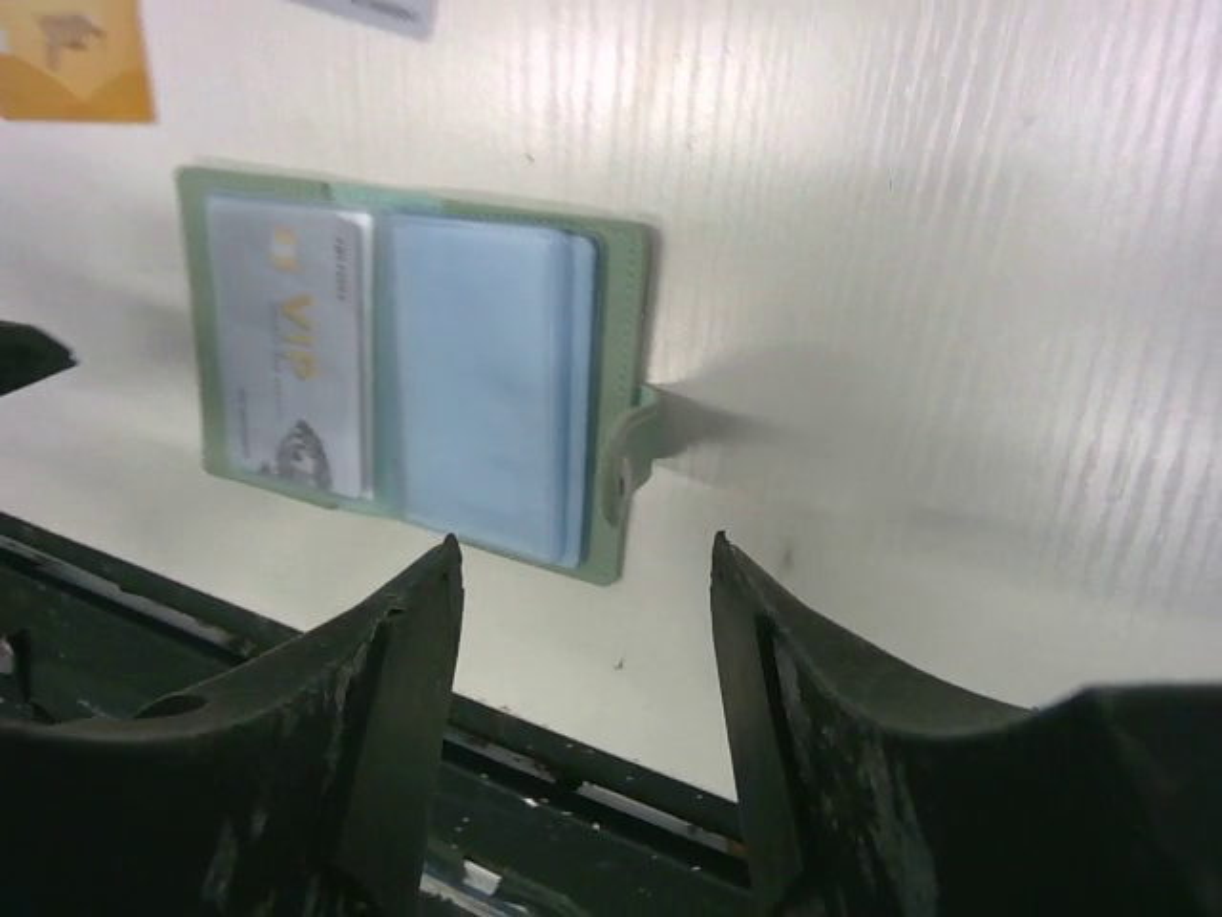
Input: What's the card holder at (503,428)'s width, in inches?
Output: Approximately 3.9 inches.
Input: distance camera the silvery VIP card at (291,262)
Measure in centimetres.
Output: Approximately 22.8 centimetres.
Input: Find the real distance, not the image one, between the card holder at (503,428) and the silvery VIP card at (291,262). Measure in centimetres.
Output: Approximately 8.8 centimetres.
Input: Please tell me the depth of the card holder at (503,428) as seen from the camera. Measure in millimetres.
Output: Approximately 207 millimetres.
